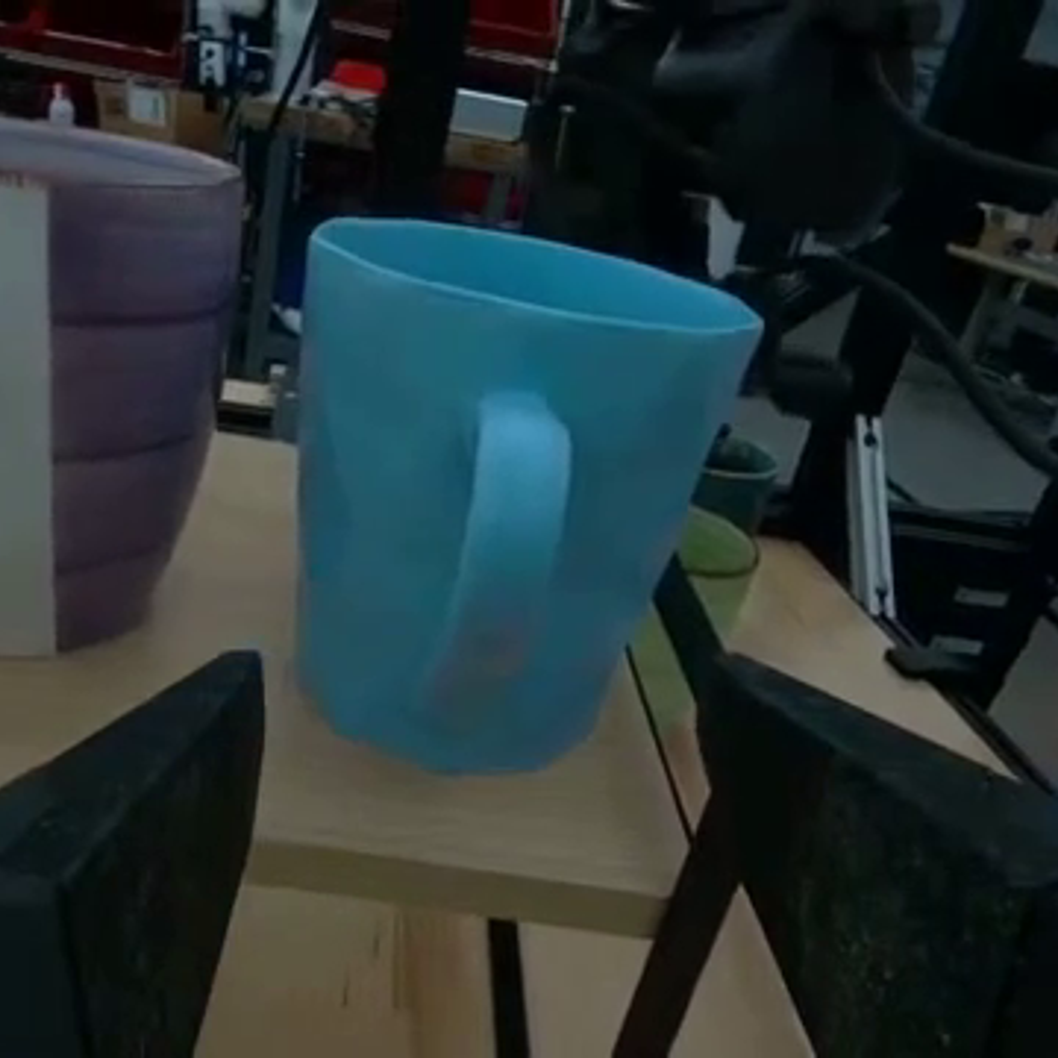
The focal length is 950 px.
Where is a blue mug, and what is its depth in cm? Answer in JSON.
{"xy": [492, 483], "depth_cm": 13.7}
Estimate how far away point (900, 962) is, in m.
0.07
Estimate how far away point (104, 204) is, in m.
0.16
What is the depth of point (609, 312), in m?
0.22
